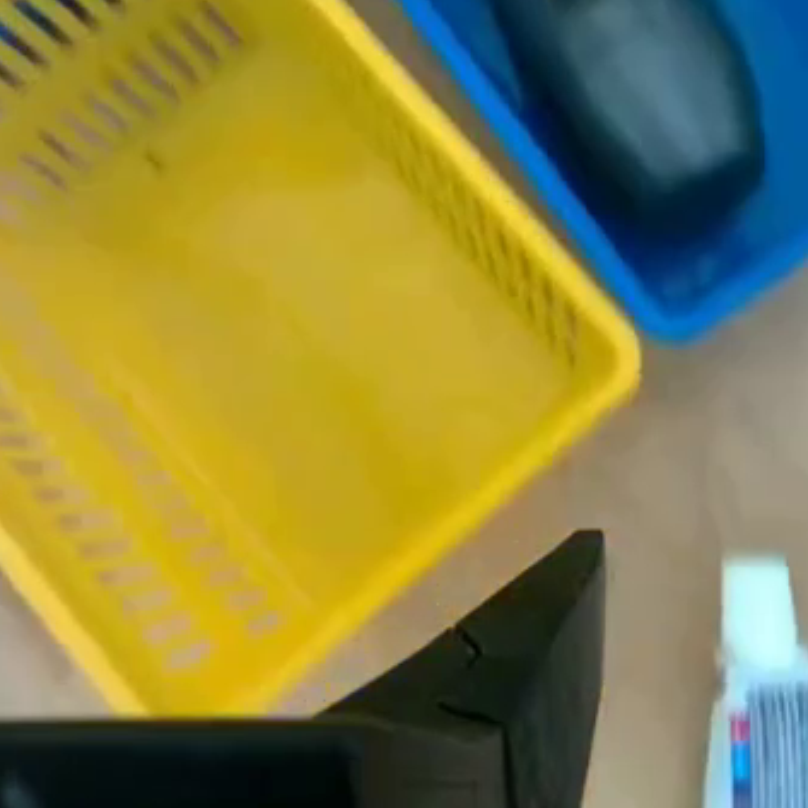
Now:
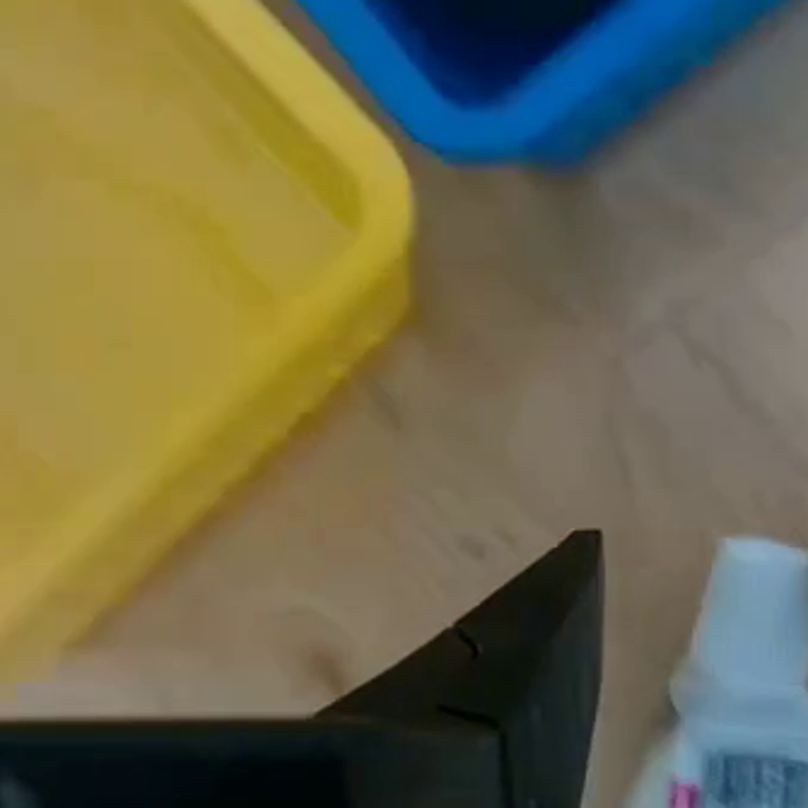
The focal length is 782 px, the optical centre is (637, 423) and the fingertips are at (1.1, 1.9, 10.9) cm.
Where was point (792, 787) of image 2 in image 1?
[804, 706]
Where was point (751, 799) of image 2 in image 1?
[780, 717]
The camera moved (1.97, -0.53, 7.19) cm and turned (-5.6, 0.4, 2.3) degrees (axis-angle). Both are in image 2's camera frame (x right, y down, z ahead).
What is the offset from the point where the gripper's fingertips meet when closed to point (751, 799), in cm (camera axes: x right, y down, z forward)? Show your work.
In image 1: (780, 717)
Lens distortion: small
With the camera's turn undone = (780, 717) rotated by (5.6, -0.4, -2.3) degrees = (780, 627)
Shift in y = 627 − 799 = -172 px
Pixels from centre = 627 − 423 = 204 px
Depth = (focal length × move down − pixels from centre × move ahead) ÷ shift = (782 × (-0.53) − 204 × 7.19) ÷ (-172) = (-414.46 − 1466.76) ÷ (-172) = -1881.22 ÷ (-172) = 10.9 cm
Right of the camera = (x − centre x) × depth ÷ focal length = (751 − 637) × 10.9 ÷ 782 = 1.6 cm
Down from the camera = (y − centre y) × depth ÷ focal length = (799 − 423) × 10.9 ÷ 782 = 5.2 cm
From the fingertips = (right, down, depth) − fingertips = (1.6, 5.2, 10.9) − (1.1, 1.9, 10.9) = (0.5, 3.3, 0.0) cm
Would the fingertips close on that exact spot? no
